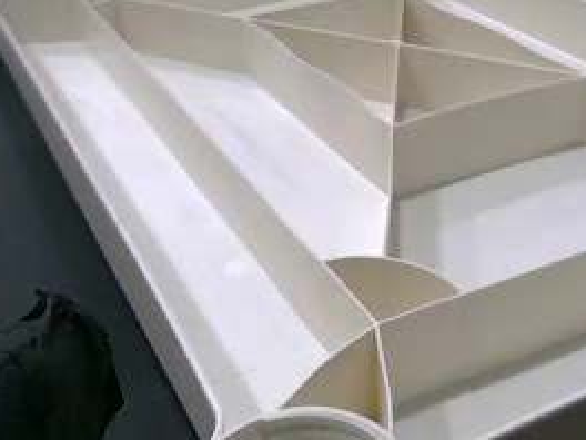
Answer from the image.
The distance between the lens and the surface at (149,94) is 16.3 inches.
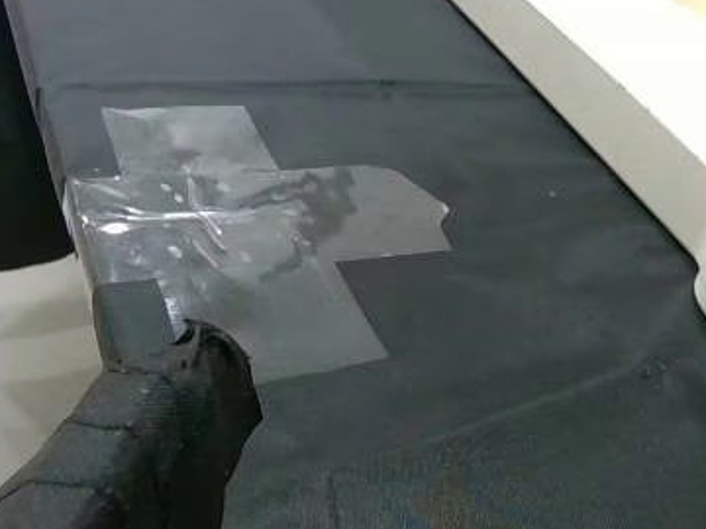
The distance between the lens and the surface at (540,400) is 9.0 inches.
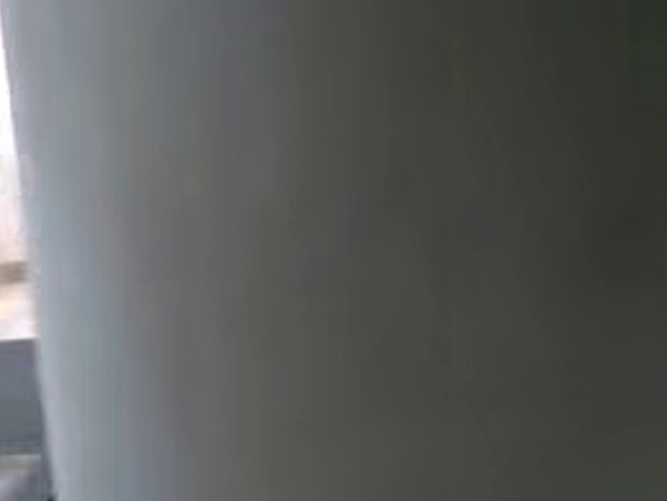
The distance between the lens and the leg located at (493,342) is 1.8 inches.
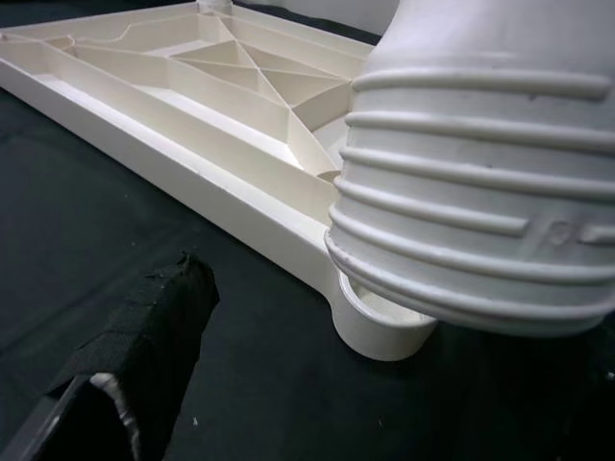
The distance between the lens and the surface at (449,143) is 2.5 inches.
